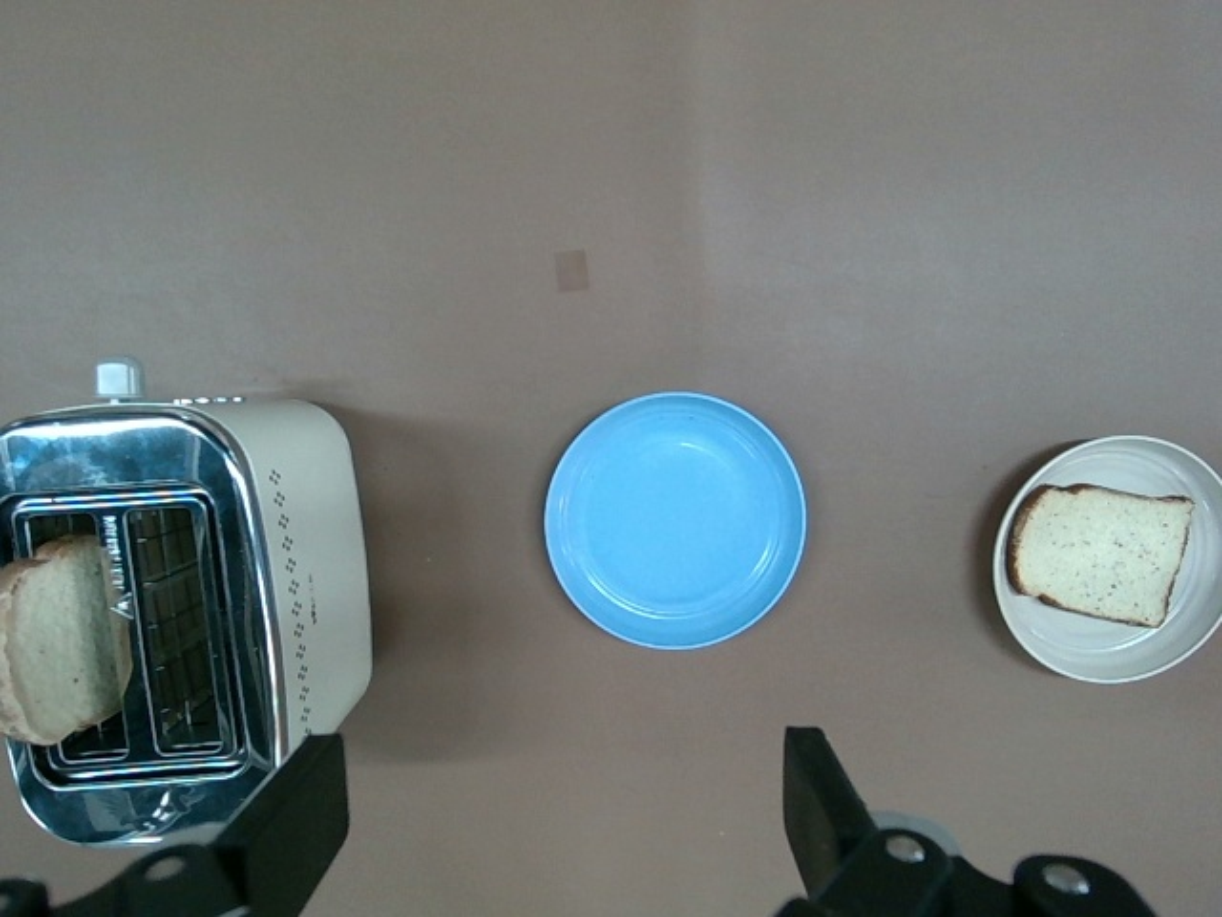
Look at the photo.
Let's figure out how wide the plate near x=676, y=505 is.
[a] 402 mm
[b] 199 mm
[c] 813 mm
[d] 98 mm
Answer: [b] 199 mm
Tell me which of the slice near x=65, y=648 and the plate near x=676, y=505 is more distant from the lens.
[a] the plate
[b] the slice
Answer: [a] the plate
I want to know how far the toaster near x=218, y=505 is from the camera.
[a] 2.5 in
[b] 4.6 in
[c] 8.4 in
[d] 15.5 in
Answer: [d] 15.5 in
